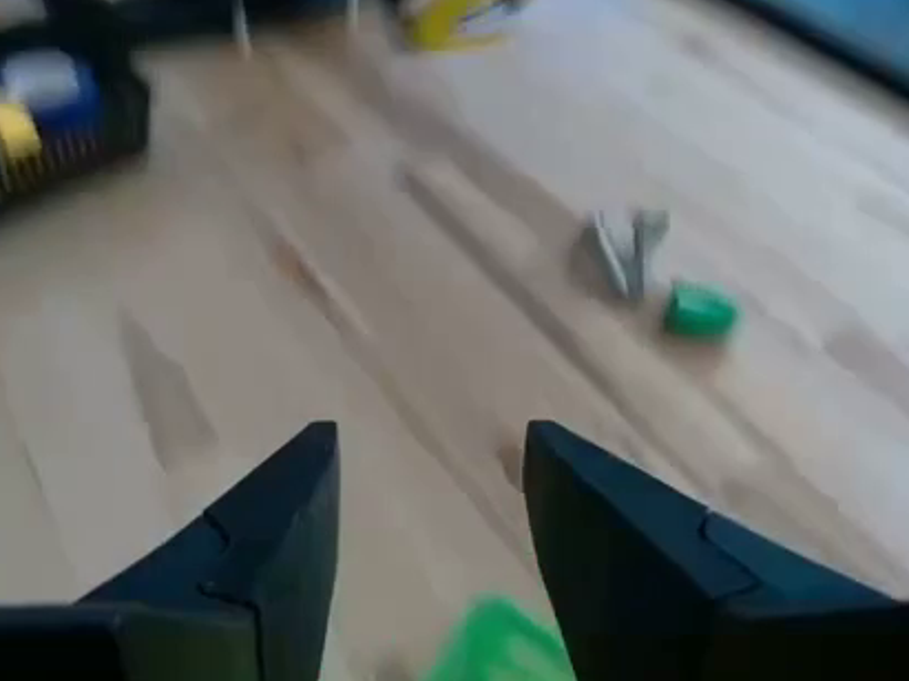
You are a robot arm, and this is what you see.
Lining the jaws up with the green basket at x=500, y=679 requires a translation of 3 cm right and 16 cm down.
The distance from the camera to the green basket is 26 cm.
